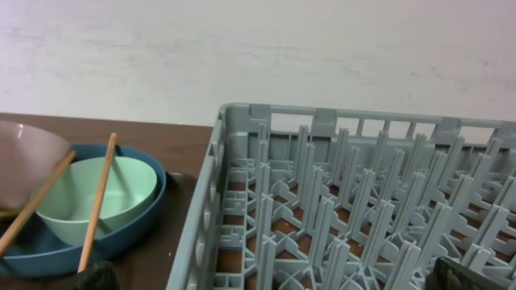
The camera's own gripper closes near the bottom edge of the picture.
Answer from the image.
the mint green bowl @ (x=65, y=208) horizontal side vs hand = left
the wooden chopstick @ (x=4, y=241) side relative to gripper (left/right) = left
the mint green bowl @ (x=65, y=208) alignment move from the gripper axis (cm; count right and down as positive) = (-22.4, 11.0)
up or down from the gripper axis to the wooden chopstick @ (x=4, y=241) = down
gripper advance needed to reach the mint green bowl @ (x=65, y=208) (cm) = 22.5
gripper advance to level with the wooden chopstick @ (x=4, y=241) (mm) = 127
